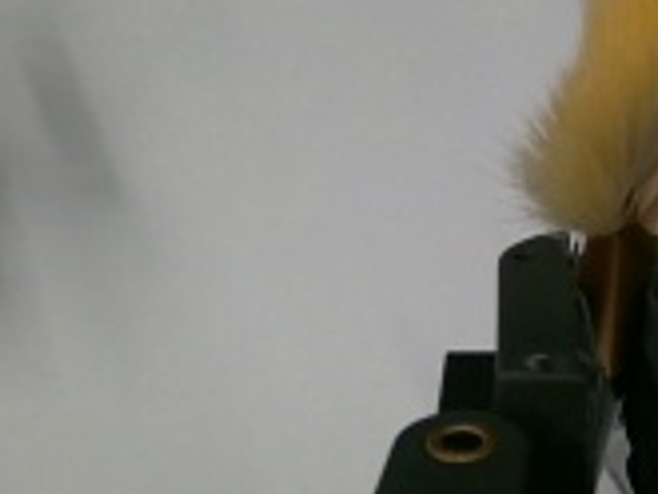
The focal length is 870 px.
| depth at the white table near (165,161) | 441 mm. |
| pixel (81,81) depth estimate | 482 mm. |
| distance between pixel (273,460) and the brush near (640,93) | 291 mm. |
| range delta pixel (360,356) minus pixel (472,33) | -72 mm. |
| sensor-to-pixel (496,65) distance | 420 mm. |
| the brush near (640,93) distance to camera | 80 mm. |
